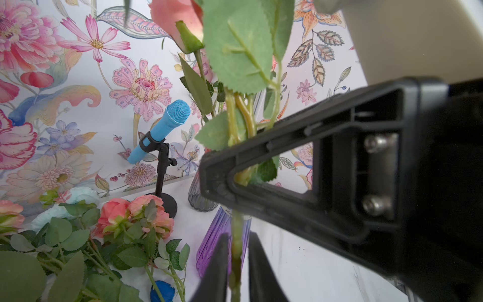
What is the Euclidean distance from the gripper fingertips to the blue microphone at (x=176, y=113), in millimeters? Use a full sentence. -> The blue microphone at (x=176, y=113) is located 319 mm from the end effector's fingertips.
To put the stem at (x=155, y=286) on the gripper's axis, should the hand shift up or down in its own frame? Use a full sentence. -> To aim directly at the stem at (x=155, y=286), the end effector must shift, in its own frame, down.
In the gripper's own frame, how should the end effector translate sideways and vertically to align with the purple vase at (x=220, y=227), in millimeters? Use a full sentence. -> The in-plane displacement from the gripper axis to the purple vase at (x=220, y=227) amounts to 36 mm to the left and 189 mm down.
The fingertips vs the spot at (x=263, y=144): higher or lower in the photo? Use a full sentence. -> The fingertips are lower in the photo.
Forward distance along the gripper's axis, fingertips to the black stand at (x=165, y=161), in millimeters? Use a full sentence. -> The approach-axis offset between the TCP and the black stand at (x=165, y=161) is 297 mm.
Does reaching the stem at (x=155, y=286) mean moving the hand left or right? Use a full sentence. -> To reach the stem at (x=155, y=286), the hand has to go left.
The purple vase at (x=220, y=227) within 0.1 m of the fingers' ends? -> no
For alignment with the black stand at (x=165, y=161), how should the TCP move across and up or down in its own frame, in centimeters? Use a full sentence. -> The sideways and vertical offset from the gripper's axis to the black stand at (x=165, y=161) is 18.3 cm to the left and 13.2 cm down.
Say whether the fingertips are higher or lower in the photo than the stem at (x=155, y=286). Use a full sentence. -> In the photo, the fingertips appear higher than the stem at (x=155, y=286).
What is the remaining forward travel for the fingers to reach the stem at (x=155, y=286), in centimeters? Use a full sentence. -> Counting only the direction the gripper points, the stem at (x=155, y=286) is ahead of the jaw tips by 9.4 cm.
